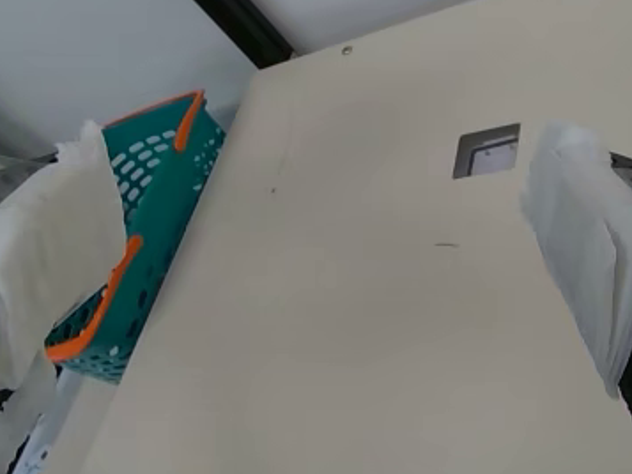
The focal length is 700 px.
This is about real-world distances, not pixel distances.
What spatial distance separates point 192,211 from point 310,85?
0.212 metres

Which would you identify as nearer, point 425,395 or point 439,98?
point 425,395

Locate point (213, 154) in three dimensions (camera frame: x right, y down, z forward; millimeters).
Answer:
(-132, -108, 908)

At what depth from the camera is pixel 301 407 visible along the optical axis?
59.7 cm

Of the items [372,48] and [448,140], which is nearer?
[448,140]

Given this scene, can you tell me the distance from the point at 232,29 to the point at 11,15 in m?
0.409

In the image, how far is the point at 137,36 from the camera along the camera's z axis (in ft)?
3.421

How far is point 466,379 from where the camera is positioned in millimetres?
516

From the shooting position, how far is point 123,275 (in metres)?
0.774

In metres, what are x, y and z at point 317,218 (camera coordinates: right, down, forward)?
(0.003, -0.020, 0.713)

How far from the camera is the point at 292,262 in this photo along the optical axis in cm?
70.0

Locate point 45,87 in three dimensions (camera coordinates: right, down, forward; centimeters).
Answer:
(-47.6, -26.5, 123.5)

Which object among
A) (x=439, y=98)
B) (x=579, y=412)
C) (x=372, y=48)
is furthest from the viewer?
(x=372, y=48)

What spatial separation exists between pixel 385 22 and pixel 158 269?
41.7 cm

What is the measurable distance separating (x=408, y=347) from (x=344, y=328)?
0.235ft

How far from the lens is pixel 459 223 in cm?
59.5

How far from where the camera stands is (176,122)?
999mm

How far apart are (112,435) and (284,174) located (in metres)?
0.322

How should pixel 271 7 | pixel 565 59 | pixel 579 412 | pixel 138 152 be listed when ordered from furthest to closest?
pixel 138 152 → pixel 271 7 → pixel 565 59 → pixel 579 412

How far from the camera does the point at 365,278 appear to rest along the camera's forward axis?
2.069 ft

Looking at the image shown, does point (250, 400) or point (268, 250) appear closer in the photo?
point (250, 400)

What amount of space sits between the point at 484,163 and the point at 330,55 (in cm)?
32.1

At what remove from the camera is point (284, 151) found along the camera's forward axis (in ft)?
2.668
